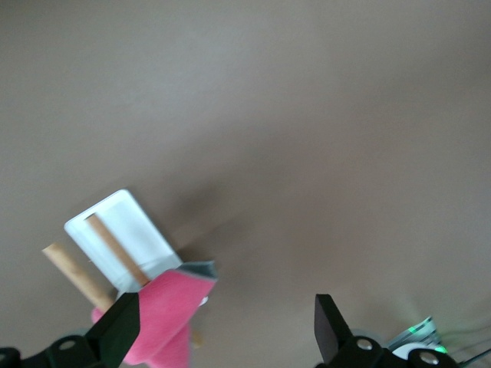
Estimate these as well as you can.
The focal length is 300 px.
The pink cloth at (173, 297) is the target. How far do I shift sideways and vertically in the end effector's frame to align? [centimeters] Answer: left by 8.8 and down by 10.1
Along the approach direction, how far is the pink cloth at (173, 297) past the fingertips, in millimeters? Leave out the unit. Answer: 216
